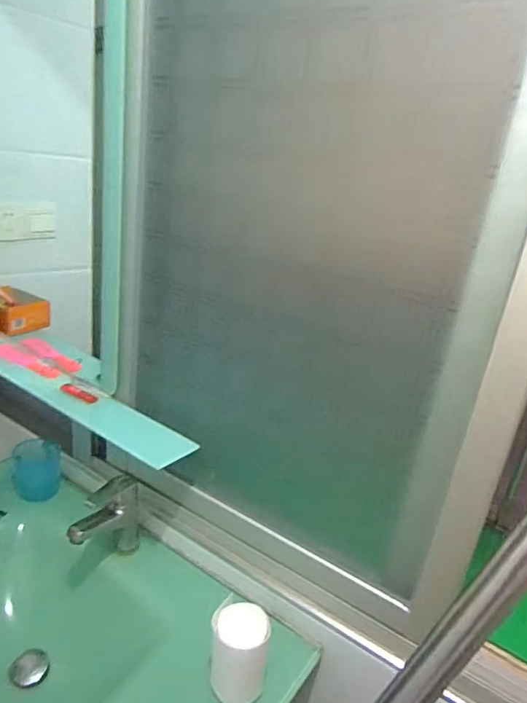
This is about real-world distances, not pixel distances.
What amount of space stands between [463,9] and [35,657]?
108.9 cm

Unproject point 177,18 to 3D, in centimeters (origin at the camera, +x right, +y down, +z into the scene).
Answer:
(-12.4, -47.7, 75.0)

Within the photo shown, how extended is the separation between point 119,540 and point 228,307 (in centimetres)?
49.6

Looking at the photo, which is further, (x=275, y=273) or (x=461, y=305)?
(x=275, y=273)

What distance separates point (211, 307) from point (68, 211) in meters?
0.848

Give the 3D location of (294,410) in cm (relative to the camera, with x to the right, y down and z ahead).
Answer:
(4.7, 9.2, 79.9)

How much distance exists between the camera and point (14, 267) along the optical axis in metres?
1.372

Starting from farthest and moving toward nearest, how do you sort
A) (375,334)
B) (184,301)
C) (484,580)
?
(184,301), (375,334), (484,580)

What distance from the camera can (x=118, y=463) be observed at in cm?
100.2

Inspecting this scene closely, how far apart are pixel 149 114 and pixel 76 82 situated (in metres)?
0.731

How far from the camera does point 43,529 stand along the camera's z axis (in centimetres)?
96.2

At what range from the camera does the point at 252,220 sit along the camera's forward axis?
0.762 m

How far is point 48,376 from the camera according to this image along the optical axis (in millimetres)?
1017

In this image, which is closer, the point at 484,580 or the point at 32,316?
the point at 484,580

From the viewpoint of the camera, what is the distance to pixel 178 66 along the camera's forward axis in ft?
2.521

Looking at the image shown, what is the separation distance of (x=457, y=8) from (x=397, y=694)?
63.0cm

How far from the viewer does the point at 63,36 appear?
4.299 ft

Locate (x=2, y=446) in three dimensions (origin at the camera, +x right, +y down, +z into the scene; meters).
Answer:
(-0.720, 0.264, 1.389)

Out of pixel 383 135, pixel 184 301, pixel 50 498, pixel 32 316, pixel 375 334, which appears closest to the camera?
pixel 383 135

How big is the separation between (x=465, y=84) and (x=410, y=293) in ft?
0.778

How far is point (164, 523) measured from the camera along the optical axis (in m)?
0.968

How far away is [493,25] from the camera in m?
0.540

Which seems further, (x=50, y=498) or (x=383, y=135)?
(x=50, y=498)
